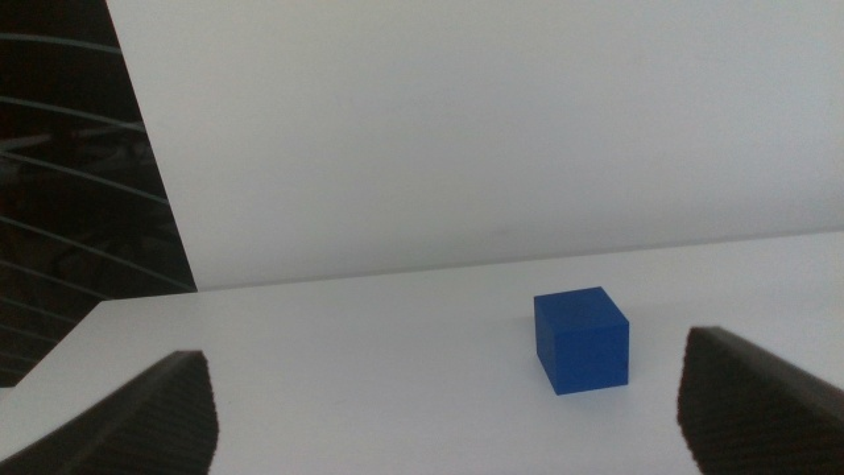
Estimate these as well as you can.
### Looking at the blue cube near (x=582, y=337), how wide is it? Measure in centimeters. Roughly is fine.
6 cm

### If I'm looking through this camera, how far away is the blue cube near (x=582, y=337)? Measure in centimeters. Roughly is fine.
39 cm

